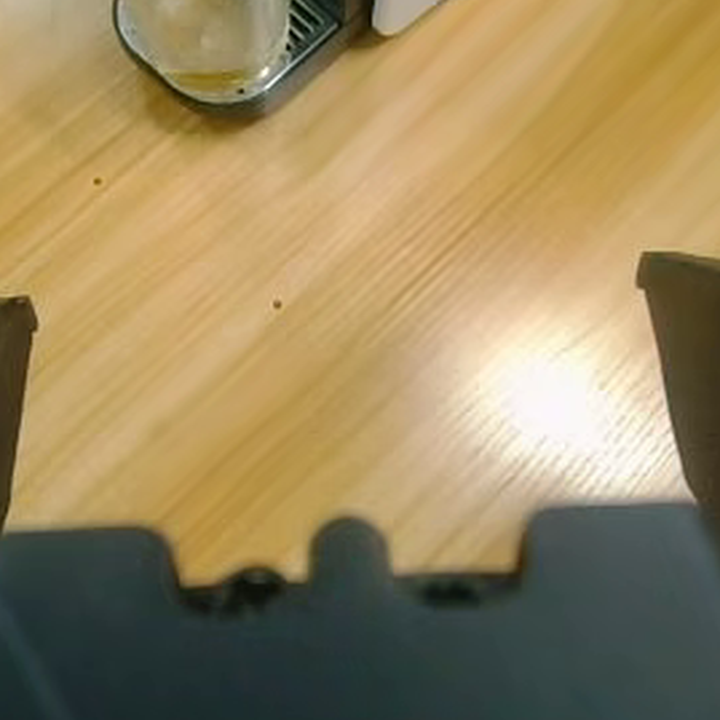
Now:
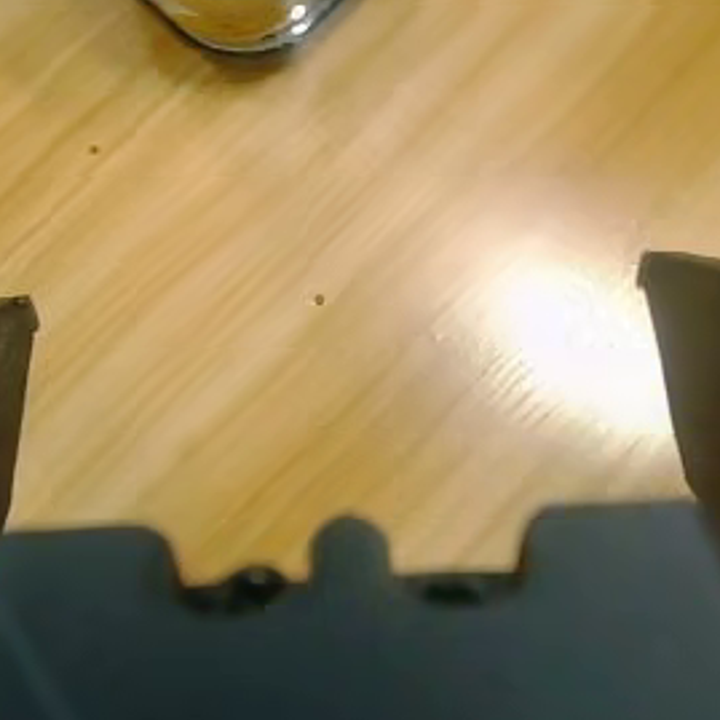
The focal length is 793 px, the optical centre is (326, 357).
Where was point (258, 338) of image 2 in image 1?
[225, 337]
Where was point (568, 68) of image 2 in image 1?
[494, 123]
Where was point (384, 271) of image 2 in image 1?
[334, 284]
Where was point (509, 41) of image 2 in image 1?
[445, 102]
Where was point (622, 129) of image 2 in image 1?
[540, 173]
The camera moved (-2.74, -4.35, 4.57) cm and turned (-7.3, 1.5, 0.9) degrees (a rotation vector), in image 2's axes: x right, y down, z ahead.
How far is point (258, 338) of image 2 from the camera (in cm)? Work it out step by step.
In image 1: (225, 337)
Lens distortion: small
With the camera's turn undone = (225, 337) rotated by (7.3, -1.5, -0.9) degrees = (201, 237)
Shift in y = 237 - 338 = -101 px
Pixels from centre = 237 - 357 = -120 px
Depth = (focal length · move down - pixels from centre · move ahead) / shift = (793 · (-4.35) - (-120) · 4.57) / (-101) = (-3449.55 - (-548.4)) / (-101) = -2901.15 / (-101) = 28.7 cm
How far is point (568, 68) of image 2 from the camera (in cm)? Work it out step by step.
In image 1: (494, 123)
Lens distortion: small
With the camera's turn undone = (494, 123) rotated by (7.3, -1.5, -0.9) degrees = (475, 7)
Shift in x = 475 - 568 = -93 px
Pixels from centre = 475 - 326 = 149 px
Depth = (focal length · move right - pixels from centre · move ahead) / shift = (793 · (-2.74) - 149 · 4.57) / (-93) = (-2172.82 - 680.93) / (-93) = -2853.75 / (-93) = 30.7 cm
